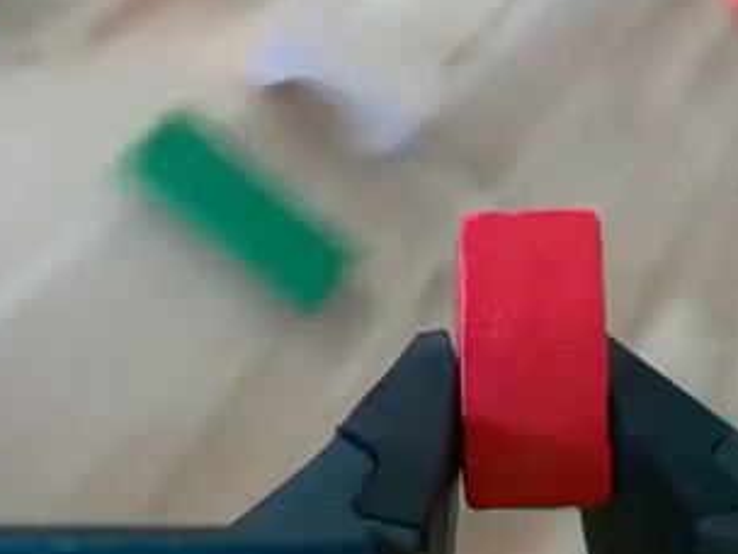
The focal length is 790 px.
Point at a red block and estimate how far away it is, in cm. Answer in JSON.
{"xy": [530, 353], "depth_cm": 8.4}
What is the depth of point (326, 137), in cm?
28.8
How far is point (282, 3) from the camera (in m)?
0.300
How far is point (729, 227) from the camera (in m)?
0.375
